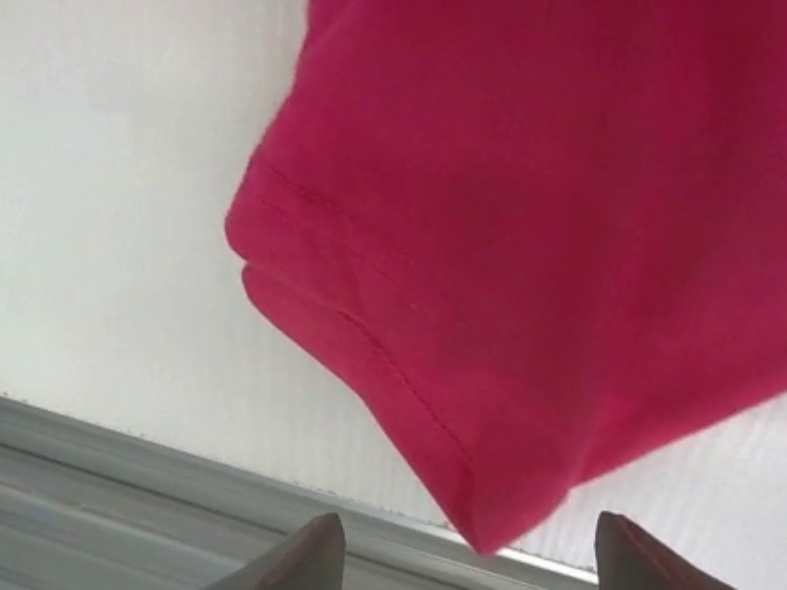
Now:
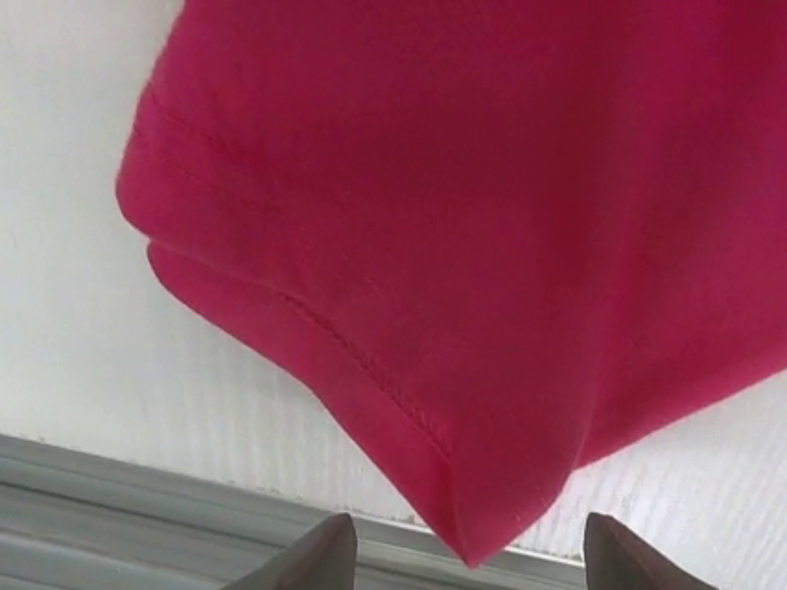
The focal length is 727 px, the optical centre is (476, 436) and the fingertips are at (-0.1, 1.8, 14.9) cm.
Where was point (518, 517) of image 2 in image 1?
[528, 522]
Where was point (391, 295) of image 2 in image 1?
[433, 322]
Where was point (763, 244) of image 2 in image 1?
[747, 292]
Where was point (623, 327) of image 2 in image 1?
[624, 360]
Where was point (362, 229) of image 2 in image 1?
[411, 266]
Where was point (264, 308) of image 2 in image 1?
[329, 326]
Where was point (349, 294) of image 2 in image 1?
[398, 318]
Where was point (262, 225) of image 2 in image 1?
[328, 255]
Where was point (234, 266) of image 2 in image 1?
[309, 288]
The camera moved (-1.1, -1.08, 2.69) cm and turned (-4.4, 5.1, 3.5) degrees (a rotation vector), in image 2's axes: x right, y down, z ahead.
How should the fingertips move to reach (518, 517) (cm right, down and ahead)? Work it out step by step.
Match in image 1: (528, 522)
Lens distortion: small
Without the rotation = (528, 522) rotated by (4.4, -5.1, -3.5) degrees = (466, 464)
Shift in y = 464 - 517 = -53 px
Pixels from centre = 464 - 436 = 28 px
Depth = (focal length × move down - pixels from centre × move ahead) / shift = (727 × (-1.08) - 28 × 2.69) / (-53) = (-785.16 - 75.32) / (-53) = -860.48 / (-53) = 16.2 cm
Right of the camera = (x - centre x) × depth / focal length = (518 - 476) × 16.2 / 727 = 0.9 cm
Down from the camera = (y - centre y) × depth / focal length = (517 - 436) × 16.2 / 727 = 1.8 cm
From the fingertips = (right, down, depth) - fingertips = (0.9, 1.8, 16.2) - (-0.1, 1.8, 14.9) = (1.0, 0.0, 1.3) cm
Between the fingers? maybe
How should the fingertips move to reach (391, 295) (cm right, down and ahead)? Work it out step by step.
Match in image 1: (433, 322)
Lens distortion: small
Without the rotation = (433, 322) rotated by (4.4, -5.1, -3.5) degrees = (358, 268)
Shift in x = 358 - 391 = -33 px
Pixels from centre = 358 - 476 = -118 px
Depth = (focal length × move right - pixels from centre × move ahead) / shift = (727 × (-1.1) - (-118) × 2.69) / (-33) = (-799.7 - (-317.42)) / (-33) = -482.28 / (-33) = 14.6 cm
Right of the camera = (x - centre x) × depth / focal length = (391 - 476) × 14.6 / 727 = -1.7 cm
Down from the camera = (y - centre y) × depth / focal length = (295 - 436) × 14.6 / 727 = -2.8 cm
From the fingertips = (right, down, depth) - fingertips = (-1.7, -2.8, 14.6) - (-0.1, 1.8, 14.9) = (-1.6, -4.6, -0.3) cm
Between the fingers? no
